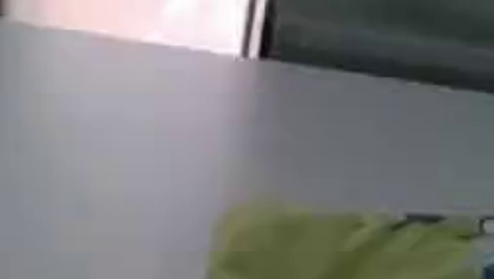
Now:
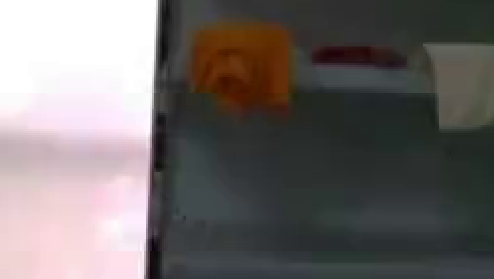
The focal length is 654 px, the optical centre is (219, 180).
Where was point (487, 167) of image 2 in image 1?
out of view
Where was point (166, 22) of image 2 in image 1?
out of view
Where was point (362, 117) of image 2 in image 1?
out of view
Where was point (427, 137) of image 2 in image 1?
out of view
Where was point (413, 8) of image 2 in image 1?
out of view
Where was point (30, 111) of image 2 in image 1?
out of view
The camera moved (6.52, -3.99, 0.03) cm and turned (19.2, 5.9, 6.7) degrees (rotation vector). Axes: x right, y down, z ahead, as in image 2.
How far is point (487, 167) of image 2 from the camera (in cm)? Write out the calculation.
Same point in image 1: out of view, so can't triangulate
Estimated depth ~ 159.2 cm
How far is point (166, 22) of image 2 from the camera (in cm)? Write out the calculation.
Same point in image 1: out of view, so can't triangulate
Estimated depth ~ 151.9 cm
